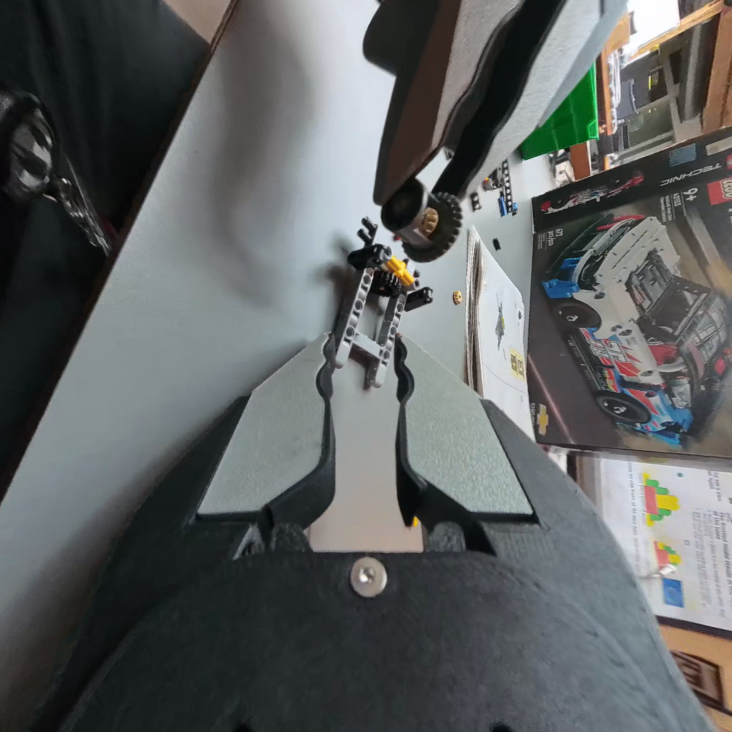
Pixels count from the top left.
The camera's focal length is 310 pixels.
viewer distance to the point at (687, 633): 38.8 cm
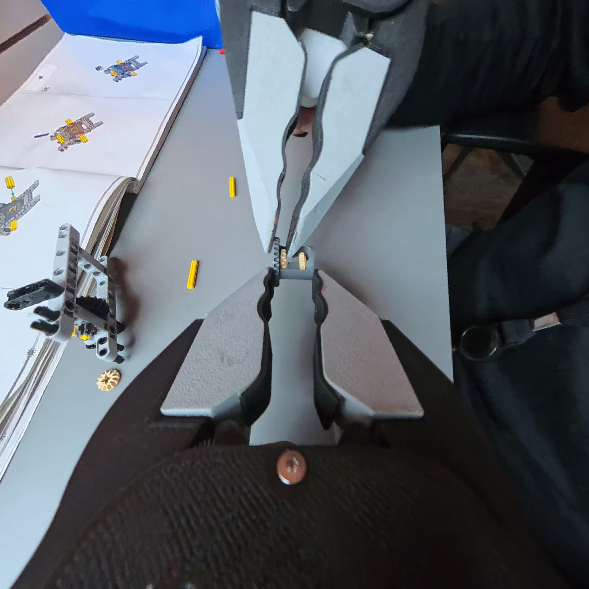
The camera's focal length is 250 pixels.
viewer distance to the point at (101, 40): 33.5 cm
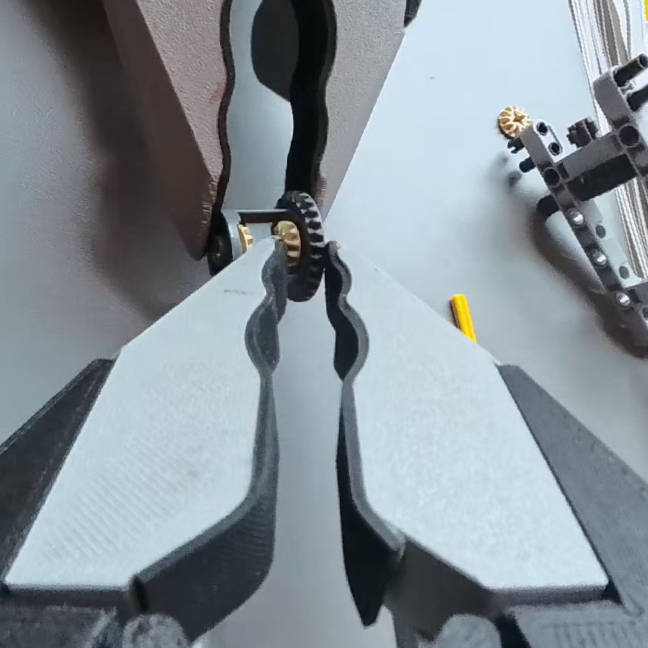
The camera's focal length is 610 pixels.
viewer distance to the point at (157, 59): 12.4 cm
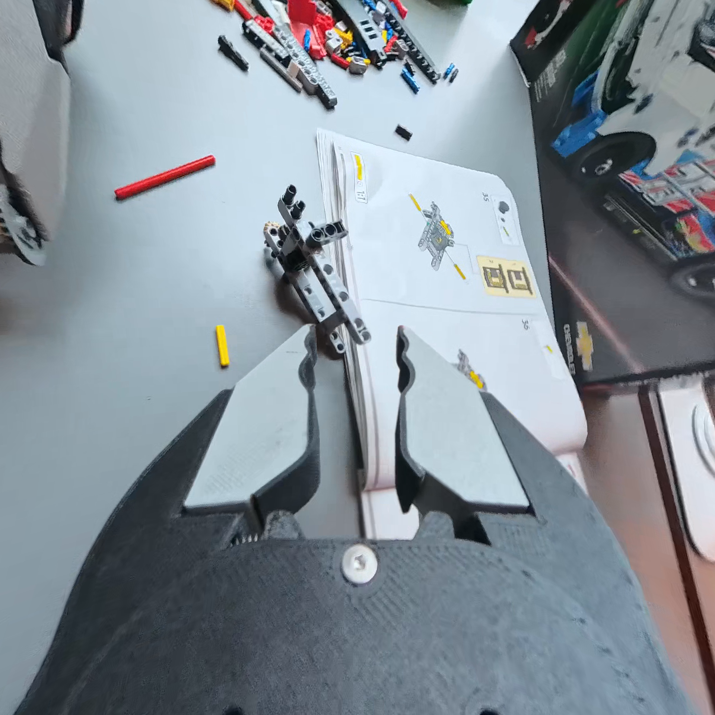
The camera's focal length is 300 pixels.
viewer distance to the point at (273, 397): 9.1 cm
